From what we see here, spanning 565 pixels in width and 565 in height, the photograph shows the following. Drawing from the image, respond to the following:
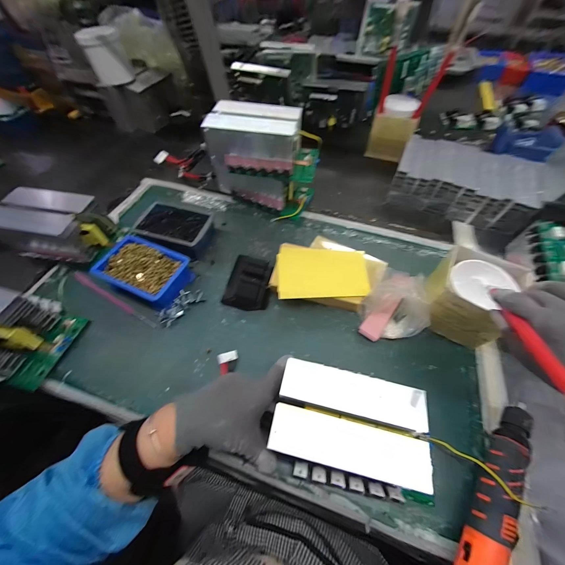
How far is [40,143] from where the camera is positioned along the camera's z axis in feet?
2.447

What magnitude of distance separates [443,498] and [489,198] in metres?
0.547

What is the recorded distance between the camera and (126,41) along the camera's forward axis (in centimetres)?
81.6

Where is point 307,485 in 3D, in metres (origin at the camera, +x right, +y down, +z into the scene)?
(0.032, 0.262, 0.313)

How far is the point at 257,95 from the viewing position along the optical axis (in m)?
0.748

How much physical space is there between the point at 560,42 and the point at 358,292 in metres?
2.157

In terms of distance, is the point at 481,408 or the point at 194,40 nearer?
the point at 481,408

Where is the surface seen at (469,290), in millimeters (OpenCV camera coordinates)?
(331, 15, 430)

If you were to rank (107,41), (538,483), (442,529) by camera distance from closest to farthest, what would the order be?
(442,529) → (538,483) → (107,41)

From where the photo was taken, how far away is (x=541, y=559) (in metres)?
0.276

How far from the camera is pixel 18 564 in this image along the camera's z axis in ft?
0.638

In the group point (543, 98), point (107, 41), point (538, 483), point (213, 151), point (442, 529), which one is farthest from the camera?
point (543, 98)

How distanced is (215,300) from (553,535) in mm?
572

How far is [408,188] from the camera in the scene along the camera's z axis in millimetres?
565

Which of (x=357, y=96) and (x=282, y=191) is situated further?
(x=357, y=96)

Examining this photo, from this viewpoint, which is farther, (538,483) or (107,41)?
(107,41)

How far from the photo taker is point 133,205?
58.9 centimetres

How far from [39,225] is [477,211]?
101.4 cm

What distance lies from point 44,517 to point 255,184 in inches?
22.78

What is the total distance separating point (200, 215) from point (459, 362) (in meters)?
0.550

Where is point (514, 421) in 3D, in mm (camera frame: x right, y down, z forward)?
(320, 192, 335)

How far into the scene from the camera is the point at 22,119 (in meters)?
0.700

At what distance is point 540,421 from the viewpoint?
0.358 metres
